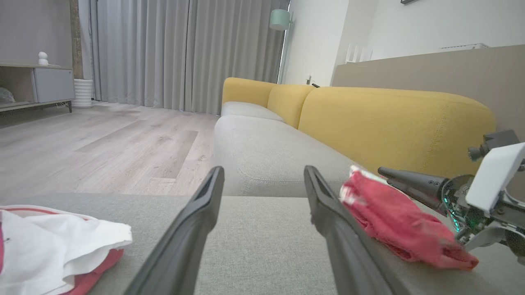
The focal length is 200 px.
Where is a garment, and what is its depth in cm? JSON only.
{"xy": [411, 232], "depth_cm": 25.7}
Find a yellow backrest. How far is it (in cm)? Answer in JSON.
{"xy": [398, 129], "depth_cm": 74.4}
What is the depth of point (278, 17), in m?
2.797
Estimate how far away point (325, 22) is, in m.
2.024
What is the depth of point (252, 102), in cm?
278.6
